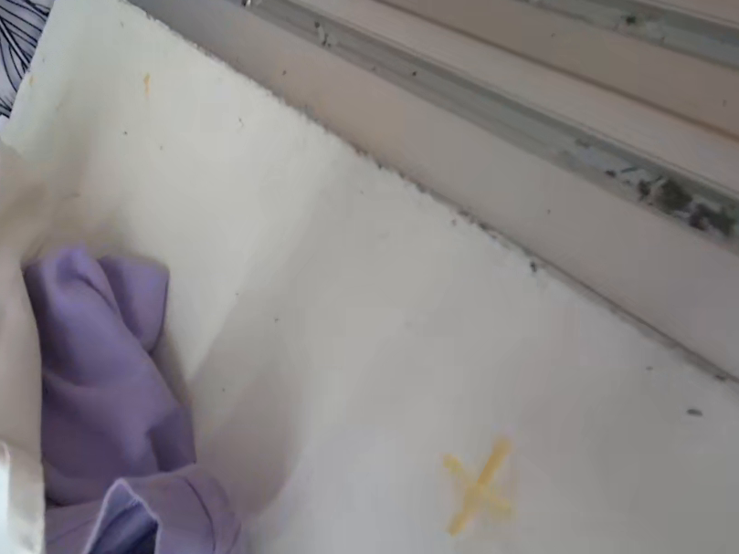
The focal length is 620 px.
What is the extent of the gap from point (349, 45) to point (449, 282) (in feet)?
0.342

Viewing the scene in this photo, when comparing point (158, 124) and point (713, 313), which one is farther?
point (158, 124)

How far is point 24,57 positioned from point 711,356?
15.02 inches

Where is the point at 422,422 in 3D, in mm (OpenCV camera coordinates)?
(12, 34, 153)

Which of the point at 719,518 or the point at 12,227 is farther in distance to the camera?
the point at 12,227

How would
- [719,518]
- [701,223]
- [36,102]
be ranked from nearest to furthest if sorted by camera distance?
[719,518]
[701,223]
[36,102]

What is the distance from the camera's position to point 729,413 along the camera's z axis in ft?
0.407

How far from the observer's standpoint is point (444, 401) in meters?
0.151

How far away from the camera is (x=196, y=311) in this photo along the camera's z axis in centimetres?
20.4

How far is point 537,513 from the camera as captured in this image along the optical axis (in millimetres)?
135

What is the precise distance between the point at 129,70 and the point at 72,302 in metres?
0.113

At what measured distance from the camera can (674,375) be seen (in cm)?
13.0

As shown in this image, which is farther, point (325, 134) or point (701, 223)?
point (325, 134)

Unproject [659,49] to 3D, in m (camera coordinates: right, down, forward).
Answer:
(0.075, -0.056, 0.198)

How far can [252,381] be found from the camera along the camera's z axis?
0.183 m

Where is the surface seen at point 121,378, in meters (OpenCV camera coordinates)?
(-0.080, 0.030, 0.183)

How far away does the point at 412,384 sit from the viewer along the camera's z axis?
157 mm

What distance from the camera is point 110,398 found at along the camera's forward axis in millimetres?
179

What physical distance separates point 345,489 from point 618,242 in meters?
0.084

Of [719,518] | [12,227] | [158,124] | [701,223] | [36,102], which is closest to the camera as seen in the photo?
[719,518]

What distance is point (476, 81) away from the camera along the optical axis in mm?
189

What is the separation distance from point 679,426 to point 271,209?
12.1 centimetres

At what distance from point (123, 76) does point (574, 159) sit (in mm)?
190
